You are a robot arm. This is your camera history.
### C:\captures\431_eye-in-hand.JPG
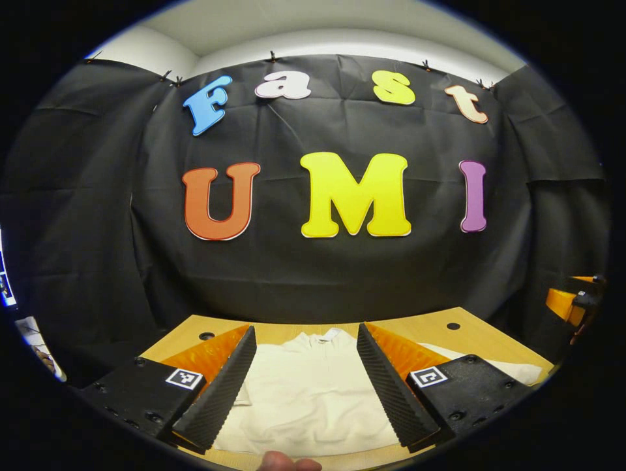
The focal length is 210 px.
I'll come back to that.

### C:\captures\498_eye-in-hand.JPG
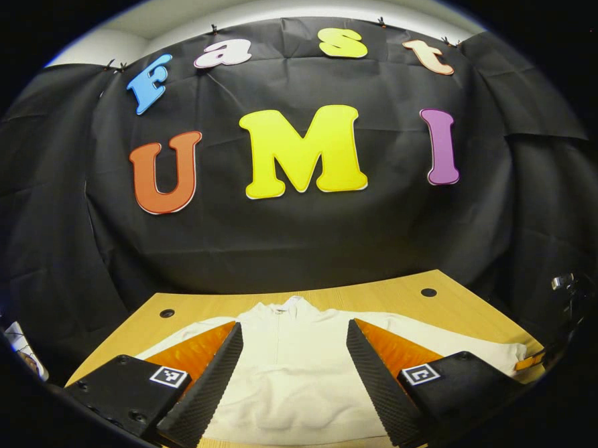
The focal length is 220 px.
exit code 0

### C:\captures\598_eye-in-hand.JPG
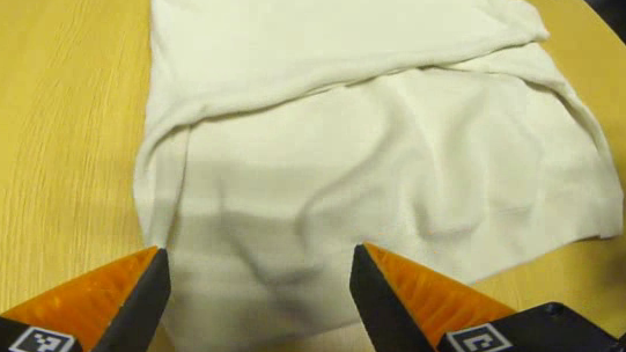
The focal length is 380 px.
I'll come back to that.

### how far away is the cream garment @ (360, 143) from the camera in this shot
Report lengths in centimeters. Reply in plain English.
The cream garment @ (360, 143) sits about 26.4 cm away.

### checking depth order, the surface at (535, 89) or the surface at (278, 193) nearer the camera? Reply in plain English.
The surface at (278, 193) is closer.

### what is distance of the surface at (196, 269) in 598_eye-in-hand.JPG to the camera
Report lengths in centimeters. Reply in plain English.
I'd estimate 19.7 cm.

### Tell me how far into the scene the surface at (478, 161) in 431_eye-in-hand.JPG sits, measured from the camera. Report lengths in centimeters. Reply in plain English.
That's 55.5 cm.

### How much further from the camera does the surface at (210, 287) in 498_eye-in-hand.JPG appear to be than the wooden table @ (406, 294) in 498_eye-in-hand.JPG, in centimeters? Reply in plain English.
9.5 cm farther.

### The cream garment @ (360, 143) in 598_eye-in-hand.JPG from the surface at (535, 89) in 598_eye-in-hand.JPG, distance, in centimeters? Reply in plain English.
I get 23.0 cm.

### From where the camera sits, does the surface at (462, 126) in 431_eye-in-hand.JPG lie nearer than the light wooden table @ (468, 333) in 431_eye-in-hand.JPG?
No.

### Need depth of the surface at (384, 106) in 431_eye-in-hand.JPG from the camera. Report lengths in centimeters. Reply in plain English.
About 59.5 cm.

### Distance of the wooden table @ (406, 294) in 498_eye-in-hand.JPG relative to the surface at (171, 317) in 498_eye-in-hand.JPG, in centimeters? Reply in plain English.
Estimated: 70.0 cm.

